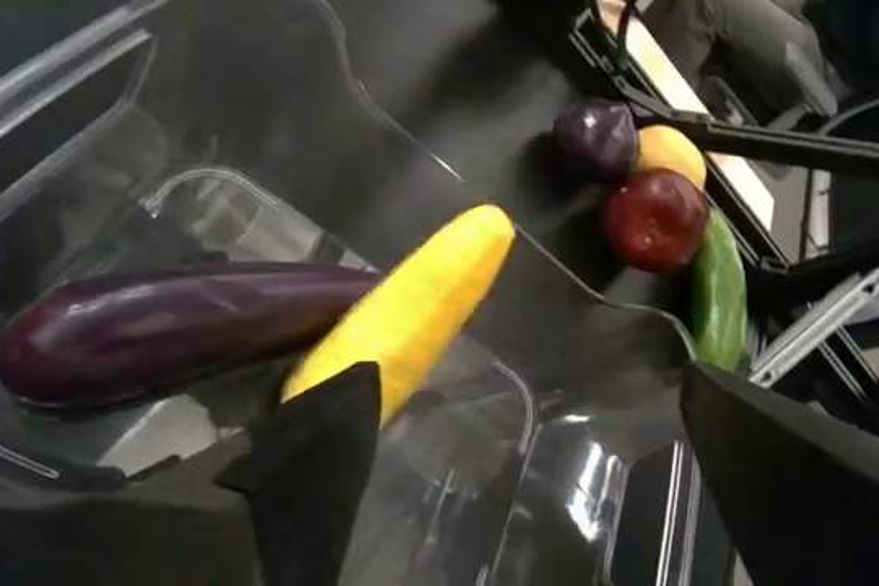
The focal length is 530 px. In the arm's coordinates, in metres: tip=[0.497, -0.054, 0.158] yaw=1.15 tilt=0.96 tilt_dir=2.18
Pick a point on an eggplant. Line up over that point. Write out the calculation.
Eggplant: pixel (161, 326)
Going straight down, the gripper lands at: (294, 465)
Error right in the picture ~ -0.064 m
Error up in the picture ~ 0.038 m
Picture right, in the arm's axes = (cos(yaw), sin(yaw)) = (cos(1.15), sin(1.15)) = (0.408, 0.913)
Picture up, in the arm's axes = (-sin(yaw), cos(yaw)) = (-0.913, 0.408)
Move = error right * picture right + error up * picture up = -0.064 * (0.408, 0.913) + 0.038 * (-0.913, 0.408) = (-0.061, -0.043) m
New position = tip + move = (0.497, -0.054) + (-0.061, -0.043) = (0.436, -0.097) m
Distance to move = sqrt((-0.061)**2 + (-0.043)**2) = 0.075 m
Already lined up (within 0.02 m)? 0.075 >= 0.02, so no
